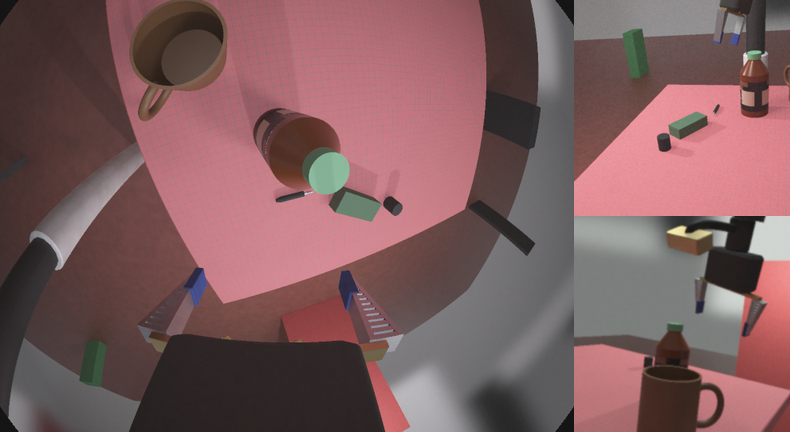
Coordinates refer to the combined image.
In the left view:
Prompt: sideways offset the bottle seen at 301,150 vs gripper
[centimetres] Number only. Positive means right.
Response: 2.3

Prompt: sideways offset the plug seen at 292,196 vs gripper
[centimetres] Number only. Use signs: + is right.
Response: 2.1

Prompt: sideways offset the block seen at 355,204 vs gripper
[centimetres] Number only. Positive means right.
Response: 11.8

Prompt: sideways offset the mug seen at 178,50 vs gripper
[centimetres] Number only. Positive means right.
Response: -10.6

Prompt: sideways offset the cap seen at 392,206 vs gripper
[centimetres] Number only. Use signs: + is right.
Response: 19.9

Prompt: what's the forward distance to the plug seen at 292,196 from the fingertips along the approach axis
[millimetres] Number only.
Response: 154

